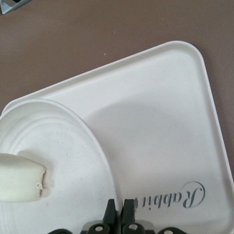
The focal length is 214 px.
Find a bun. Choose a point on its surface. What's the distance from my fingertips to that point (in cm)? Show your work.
Where the fingertips would meet: pixel (121, 210), depth ~ 16.4 cm
Bun: pixel (12, 177), depth ~ 17.6 cm
Ahead = object depth - fingertip depth = 17.6 - 16.4 = 1.2 cm
Right of the fingertips ~ -9.1 cm
Down from the fingertips ~ -2.3 cm
Total distance = sqrt(ahead**2 + right**2 + down**2) = sqrt(1.2**2 + (-9.1)**2 + (-2.3)**2) = 9.5 cm
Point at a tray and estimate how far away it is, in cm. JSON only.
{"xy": [177, 111], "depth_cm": 24.1}
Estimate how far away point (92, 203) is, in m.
0.169
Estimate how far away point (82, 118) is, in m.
0.286
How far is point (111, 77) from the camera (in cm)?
27.5
